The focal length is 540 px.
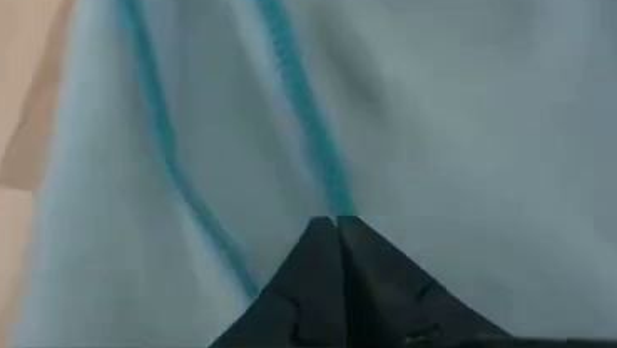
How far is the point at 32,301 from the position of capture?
0.121 m

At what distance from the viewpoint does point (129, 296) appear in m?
0.123

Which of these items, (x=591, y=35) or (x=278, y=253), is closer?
(x=278, y=253)

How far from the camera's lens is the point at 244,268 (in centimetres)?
12.5

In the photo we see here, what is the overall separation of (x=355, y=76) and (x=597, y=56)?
0.064m

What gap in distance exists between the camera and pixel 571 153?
13.5 cm

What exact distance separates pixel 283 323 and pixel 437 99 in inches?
3.58

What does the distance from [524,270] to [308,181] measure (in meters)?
0.053

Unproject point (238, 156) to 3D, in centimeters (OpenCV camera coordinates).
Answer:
(-1.8, -0.5, 13.5)

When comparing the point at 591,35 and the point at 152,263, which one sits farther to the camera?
the point at 591,35

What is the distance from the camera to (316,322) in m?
0.066

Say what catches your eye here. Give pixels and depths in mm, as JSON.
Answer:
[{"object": "teal hem", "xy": [321, 156], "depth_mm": 134}]

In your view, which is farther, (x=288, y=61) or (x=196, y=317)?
(x=288, y=61)

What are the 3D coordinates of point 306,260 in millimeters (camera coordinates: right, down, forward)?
(0, 13, 84)

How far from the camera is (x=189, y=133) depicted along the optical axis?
0.449 ft

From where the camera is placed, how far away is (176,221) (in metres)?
0.129

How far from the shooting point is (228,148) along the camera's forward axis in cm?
13.6

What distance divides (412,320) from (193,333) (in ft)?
0.222
